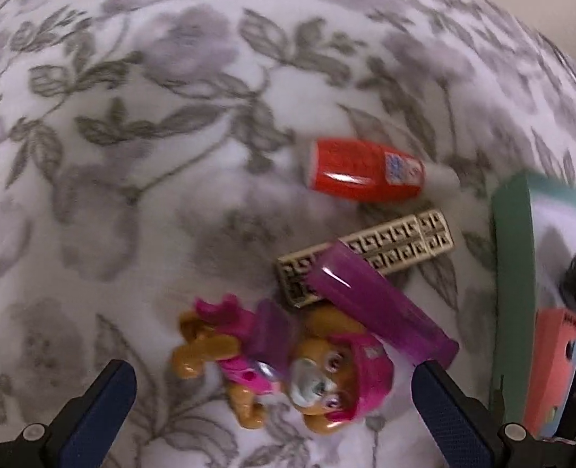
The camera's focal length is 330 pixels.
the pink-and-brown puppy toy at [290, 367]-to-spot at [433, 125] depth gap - 6 cm
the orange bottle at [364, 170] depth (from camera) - 13 cm
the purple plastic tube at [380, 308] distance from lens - 11 cm
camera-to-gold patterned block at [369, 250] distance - 13 cm
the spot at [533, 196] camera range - 15 cm
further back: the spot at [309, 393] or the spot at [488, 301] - the spot at [488, 301]
